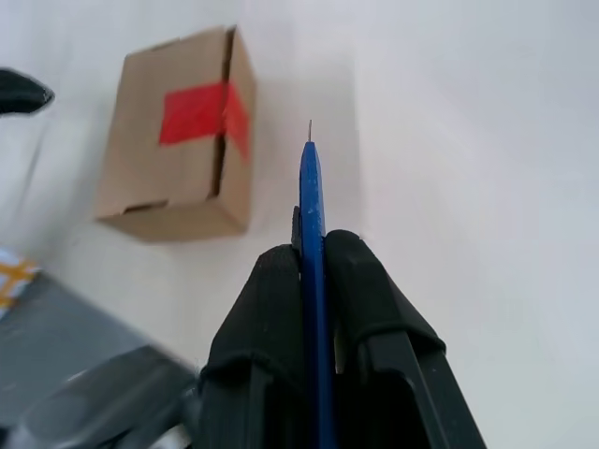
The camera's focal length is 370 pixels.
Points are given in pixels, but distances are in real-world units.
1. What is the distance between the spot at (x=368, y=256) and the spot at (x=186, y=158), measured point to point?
~19.4 cm
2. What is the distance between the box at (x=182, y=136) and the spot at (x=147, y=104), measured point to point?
~4.9 cm
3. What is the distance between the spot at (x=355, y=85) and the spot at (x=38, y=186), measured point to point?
~32.3 cm
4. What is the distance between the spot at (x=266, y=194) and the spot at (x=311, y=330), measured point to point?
~22.0 cm
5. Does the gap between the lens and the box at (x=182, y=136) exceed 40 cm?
no
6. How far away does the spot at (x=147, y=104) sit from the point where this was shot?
Depth: 27.4 cm.
